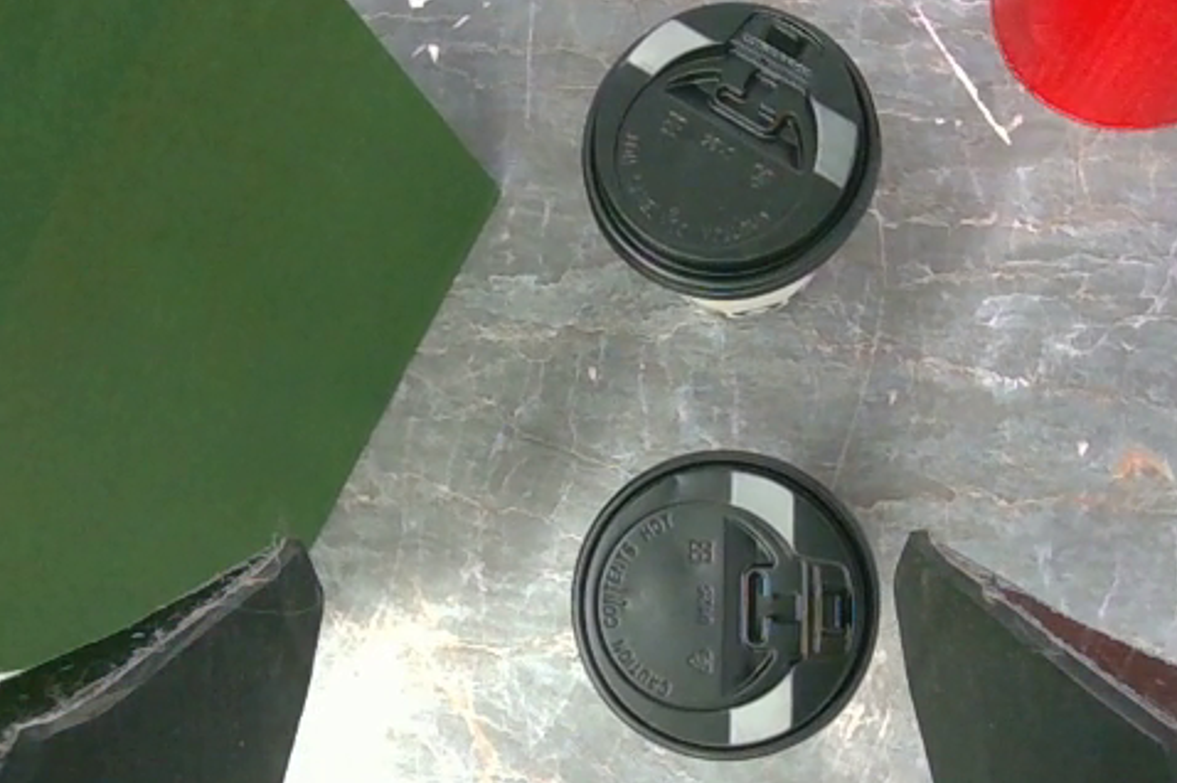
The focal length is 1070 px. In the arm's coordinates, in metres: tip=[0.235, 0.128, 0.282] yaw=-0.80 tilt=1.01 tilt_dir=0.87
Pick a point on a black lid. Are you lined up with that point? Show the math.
Black lid: pixel (725, 592)
Where the gripper would land if lowered straight down: (700, 569)
Gap right in the image ≈ 0.007 m
Gap up in the image ≈ -0.006 m
Image right, in the arm's axes = (cos(yaw), sin(yaw)) = (cos(-0.80), sin(-0.80)) = (0.697, -0.717)
Image up, in the arm's axes = (-sin(yaw), cos(yaw)) = (0.717, 0.697)
Move = gap right * image right + gap up * image up = 0.007 * (0.697, -0.717) + (-0.006) * (0.717, 0.697) = (0.001, -0.009) m
Goal = tip + move = (0.235, 0.128) + (0.001, -0.009) = (0.236, 0.119) m
Distance to move = sqrt(0.001^2 + (-0.009)^2) = 0.009 m
Lined up (within 0.02 m)? 0.009 < 0.02, so yes
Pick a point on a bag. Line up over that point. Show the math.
Bag: pixel (16, 284)
Where the gripper would land if lowered straight down: (700, 569)
Gap right in the image ≈ -0.140 m
Gap up in the image ≈ 0.062 m
Image right, in the arm's axes = (cos(yaw), sin(yaw)) = (cos(-0.80), sin(-0.80)) = (0.697, -0.717)
Image up, in the arm's axes = (-sin(yaw), cos(yaw)) = (0.717, 0.697)
Move = gap right * image right + gap up * image up = -0.140 * (0.697, -0.717) + 0.062 * (0.717, 0.697) = (-0.053, 0.144) m
Goal = tip + move = (0.235, 0.128) + (-0.053, 0.144) = (0.182, 0.272) m
Distance to move = sqrt((-0.053)^2 + 0.144^2) = 0.153 m
Already lined up (within 0.02 m)? 0.153 >= 0.02, so no
